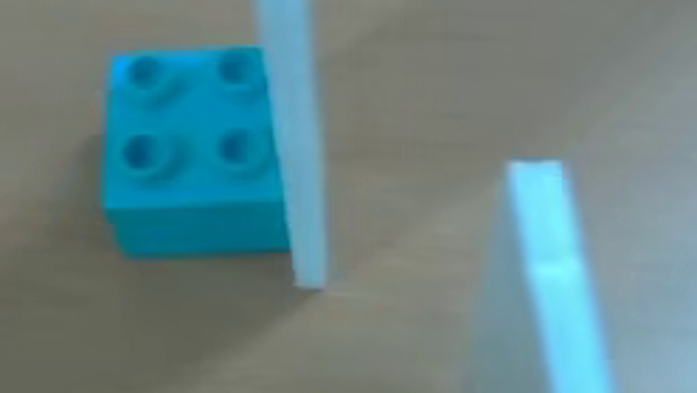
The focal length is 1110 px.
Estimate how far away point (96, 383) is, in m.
0.194
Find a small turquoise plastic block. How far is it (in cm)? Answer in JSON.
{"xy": [189, 189], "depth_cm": 18.8}
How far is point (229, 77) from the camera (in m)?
0.197
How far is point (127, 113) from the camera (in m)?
0.193
